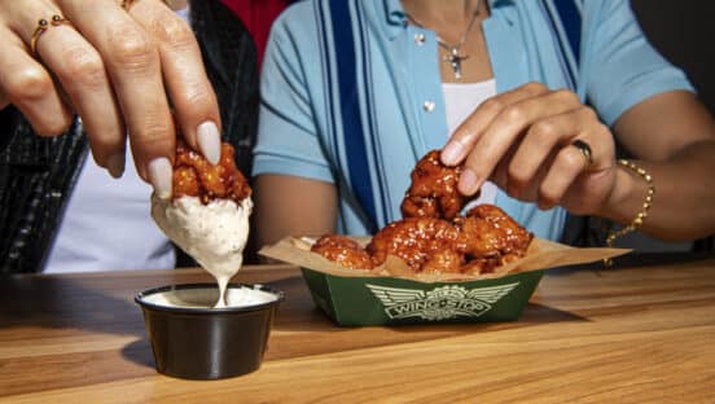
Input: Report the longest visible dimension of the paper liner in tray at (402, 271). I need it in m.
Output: 0.194
